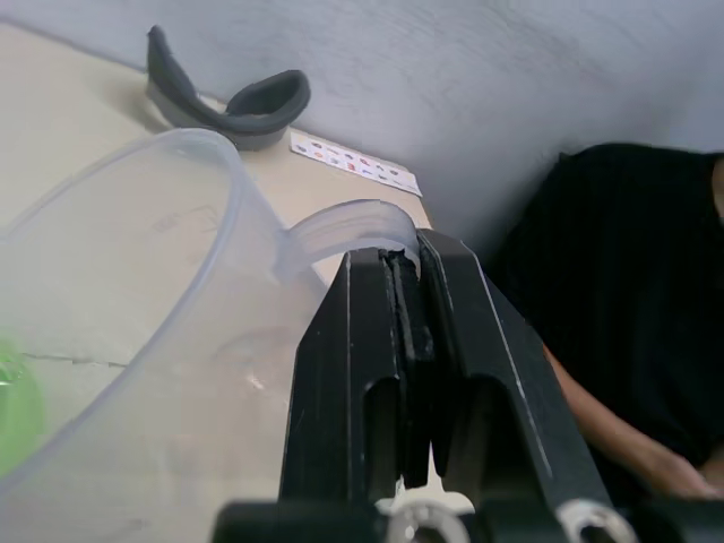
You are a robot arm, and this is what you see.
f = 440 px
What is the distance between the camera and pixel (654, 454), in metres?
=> I'd estimate 0.584 metres.
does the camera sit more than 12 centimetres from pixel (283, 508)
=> No.
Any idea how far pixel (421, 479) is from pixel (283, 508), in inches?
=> I'd say 0.9 inches.
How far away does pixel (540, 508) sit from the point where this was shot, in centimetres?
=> I'd say 5.6 centimetres.
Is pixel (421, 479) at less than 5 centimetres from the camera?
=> No.
